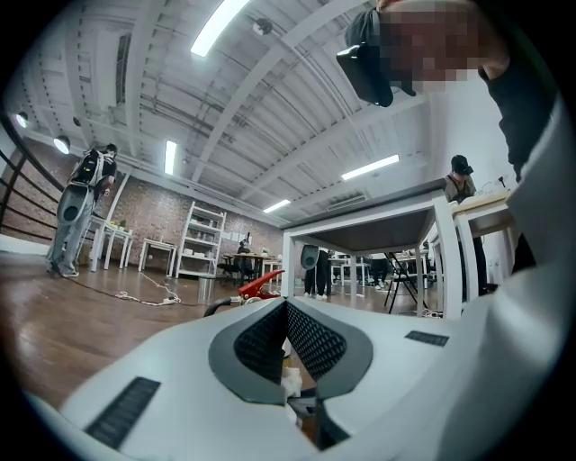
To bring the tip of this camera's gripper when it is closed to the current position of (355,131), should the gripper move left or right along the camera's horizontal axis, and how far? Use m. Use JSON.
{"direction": "right", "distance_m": 1.166}

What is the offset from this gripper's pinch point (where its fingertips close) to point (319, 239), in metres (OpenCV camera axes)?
(0.254, 0.035, 0.959)

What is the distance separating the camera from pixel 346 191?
151.22 inches

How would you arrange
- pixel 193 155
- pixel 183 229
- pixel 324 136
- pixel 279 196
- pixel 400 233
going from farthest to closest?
1. pixel 279 196
2. pixel 183 229
3. pixel 193 155
4. pixel 324 136
5. pixel 400 233

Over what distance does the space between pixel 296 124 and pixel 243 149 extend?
54.46 inches

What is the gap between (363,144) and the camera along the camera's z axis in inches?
83.95

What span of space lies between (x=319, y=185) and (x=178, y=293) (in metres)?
4.38

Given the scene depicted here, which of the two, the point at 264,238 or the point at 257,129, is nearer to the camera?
the point at 257,129

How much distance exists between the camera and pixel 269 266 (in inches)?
216.49

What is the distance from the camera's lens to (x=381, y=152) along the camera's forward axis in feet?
8.58

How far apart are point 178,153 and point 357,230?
4.32 metres

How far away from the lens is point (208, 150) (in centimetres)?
242.5

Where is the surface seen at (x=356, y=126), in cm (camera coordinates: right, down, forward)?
(120.4, -178.1, 186.2)

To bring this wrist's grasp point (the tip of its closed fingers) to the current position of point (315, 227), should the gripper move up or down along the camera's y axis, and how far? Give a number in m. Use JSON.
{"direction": "up", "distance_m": 0.062}

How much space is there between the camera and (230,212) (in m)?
4.80

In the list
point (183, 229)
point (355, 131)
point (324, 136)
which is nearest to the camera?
point (355, 131)

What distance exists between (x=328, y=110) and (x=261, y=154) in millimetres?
1790

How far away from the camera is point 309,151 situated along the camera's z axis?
256.0 cm

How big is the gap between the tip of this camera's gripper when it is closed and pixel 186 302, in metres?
1.86

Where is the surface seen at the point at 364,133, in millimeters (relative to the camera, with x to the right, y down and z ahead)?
(1610, -1983, 2240)

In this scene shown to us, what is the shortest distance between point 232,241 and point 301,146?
3762 mm

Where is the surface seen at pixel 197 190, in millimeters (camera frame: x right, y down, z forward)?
(-2966, -1277, 3906)

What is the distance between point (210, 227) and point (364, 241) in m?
3.77

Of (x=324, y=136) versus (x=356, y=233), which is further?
(x=324, y=136)

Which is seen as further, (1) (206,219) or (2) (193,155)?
(1) (206,219)

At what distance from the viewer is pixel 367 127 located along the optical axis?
2.09 metres

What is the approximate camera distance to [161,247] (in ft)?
8.62
